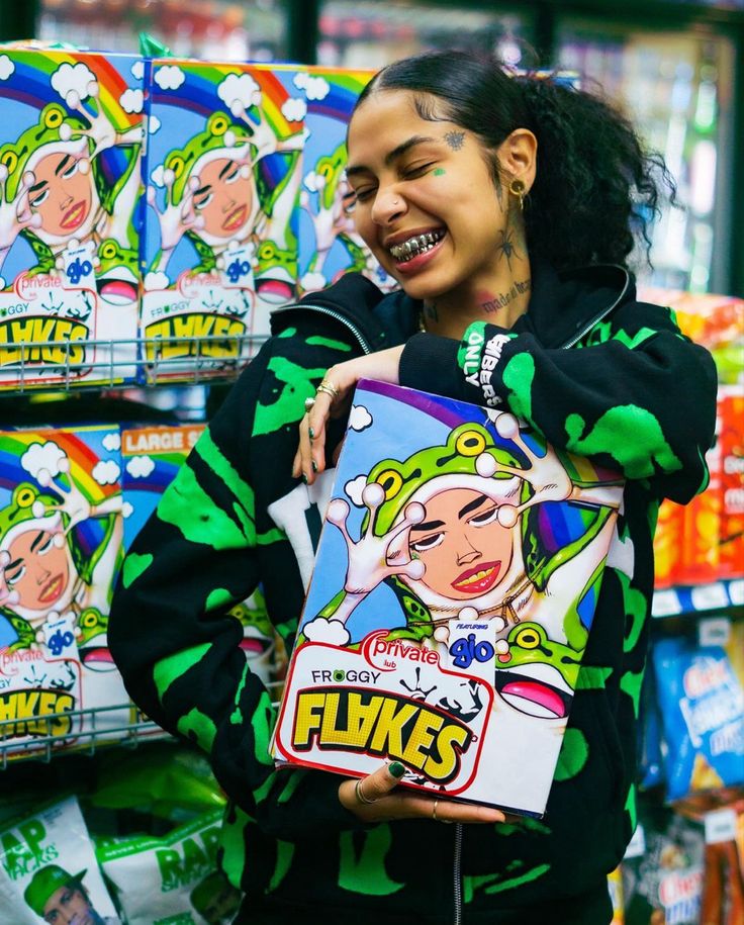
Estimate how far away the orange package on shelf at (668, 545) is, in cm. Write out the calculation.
Endpoints: (671, 502), (664, 588)
True span: about 15.3 cm
Span in pixels = sqrt((671 - 664)^2 + (588 - 502)^2) = 86 px
Focal length: about 1280 px
Depth = focal length * true span / span in pixels = 1280 * 15.3 / 86 = 227.7 cm
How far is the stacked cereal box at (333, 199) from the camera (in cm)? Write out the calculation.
Endpoints: (315, 66), (329, 284)
True span: about 30.4 cm
Span in pixels = sqrt((329 - 315)^2 + (284 - 66)^2) = 218 px
Depth = focal length * true span / span in pixels = 1280 * 30.4 / 218 = 178.5 cm
